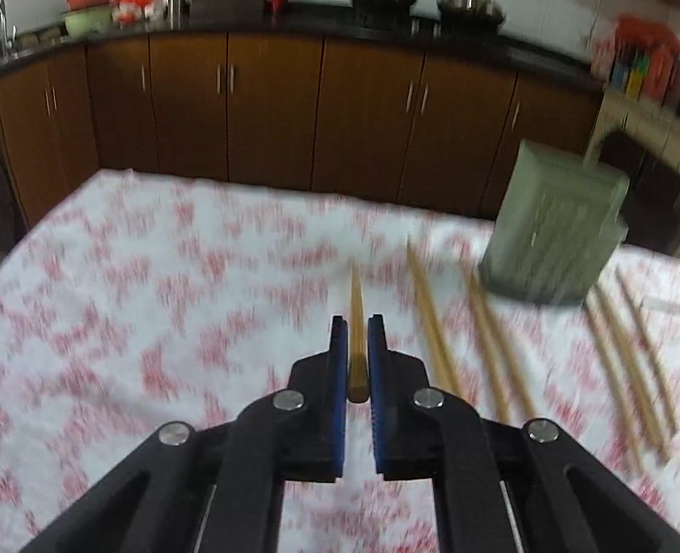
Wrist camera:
Which of the red-patterned tablecloth at pixel (147, 326) and point (145, 75) is the camera farther from? -> point (145, 75)
is point (529, 162) nearer to camera compared to point (280, 175)
Reply YES or NO. -> YES
how far away is point (659, 104) from the camera in this shot
I need it in centimeters. Just the number. -> 119.3
Let me know the depth of point (212, 55). I need it in centimeters. Just the number. -> 119.1
What's the range from the camera to point (485, 274), in centimeters? Just the number. -> 36.0
i need the depth for point (566, 171)
I need it in centimeters. Just the number. -> 30.4
Between point (566, 171) and the red-patterned tablecloth at pixel (147, 326), how far is it, in centimeters? Just the number. -> 40.9
